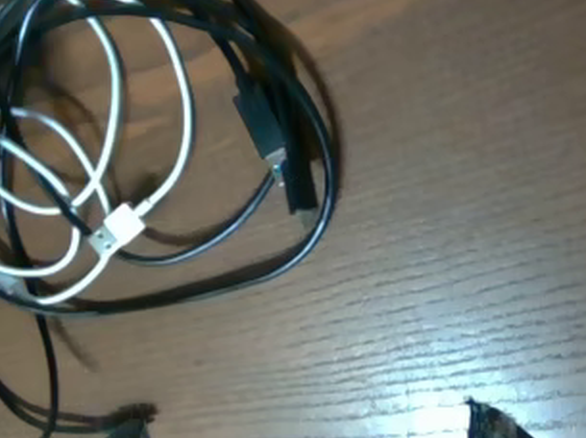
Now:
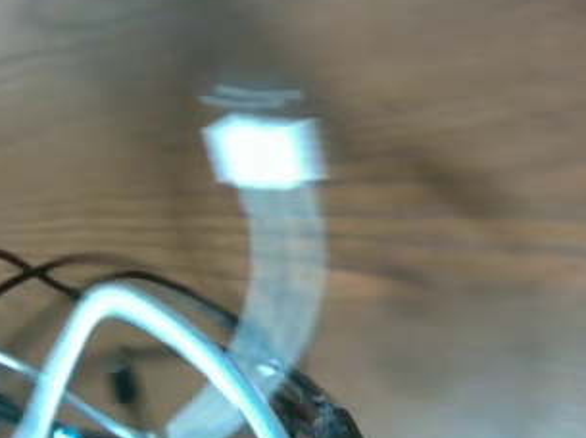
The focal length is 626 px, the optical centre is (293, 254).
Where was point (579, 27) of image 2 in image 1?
out of view
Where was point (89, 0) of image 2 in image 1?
out of view
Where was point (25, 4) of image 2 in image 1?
out of view
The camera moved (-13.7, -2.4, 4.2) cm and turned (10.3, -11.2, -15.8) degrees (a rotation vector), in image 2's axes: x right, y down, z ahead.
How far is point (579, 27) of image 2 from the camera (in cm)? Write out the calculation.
Same point in image 1: out of view, so can't triangulate
Depth by eye: about 26.7 cm
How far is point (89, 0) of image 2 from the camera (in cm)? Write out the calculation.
Same point in image 1: out of view, so can't triangulate
Depth by eye: about 46.6 cm
